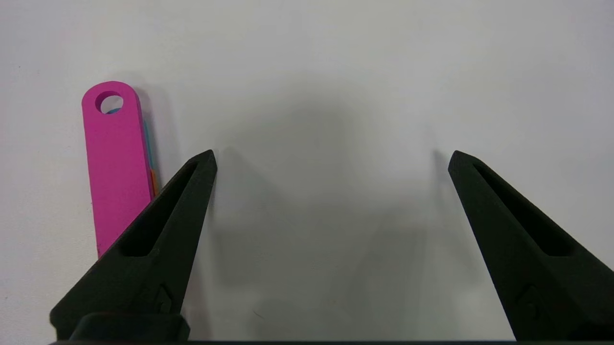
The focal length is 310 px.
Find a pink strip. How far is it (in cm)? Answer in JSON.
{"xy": [118, 163], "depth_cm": 11.8}
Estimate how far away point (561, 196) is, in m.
0.146
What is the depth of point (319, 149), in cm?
13.5
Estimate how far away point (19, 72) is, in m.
0.126
